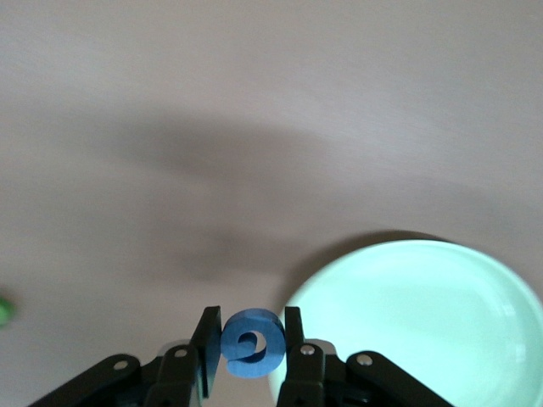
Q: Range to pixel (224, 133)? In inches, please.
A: 9.2 in.
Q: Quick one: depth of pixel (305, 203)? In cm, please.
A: 24.1 cm.
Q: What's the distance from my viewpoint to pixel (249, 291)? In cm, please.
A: 25.8 cm.
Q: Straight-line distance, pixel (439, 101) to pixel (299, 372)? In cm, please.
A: 20.0 cm.
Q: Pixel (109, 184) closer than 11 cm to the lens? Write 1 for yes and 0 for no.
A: 0
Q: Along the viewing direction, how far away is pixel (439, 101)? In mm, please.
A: 221 mm.
